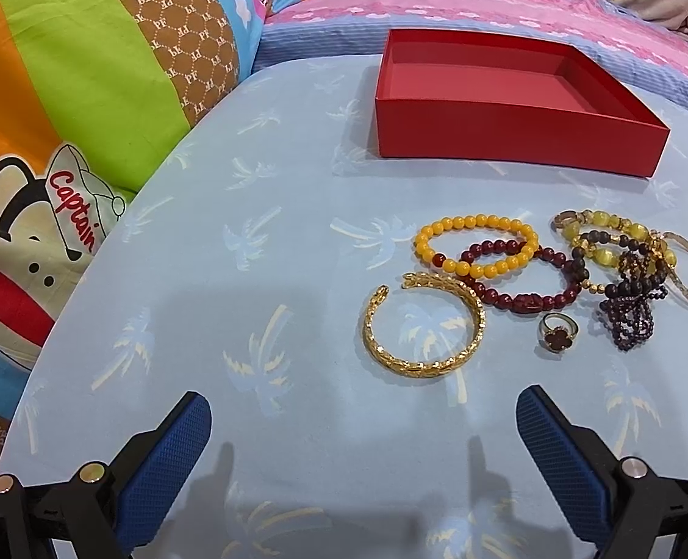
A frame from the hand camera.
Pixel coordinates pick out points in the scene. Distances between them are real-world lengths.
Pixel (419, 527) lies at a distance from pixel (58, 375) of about 22.0 cm.
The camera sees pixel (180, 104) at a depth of 34.8 cm.
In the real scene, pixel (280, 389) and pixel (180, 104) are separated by 33.6 cm, point to point.
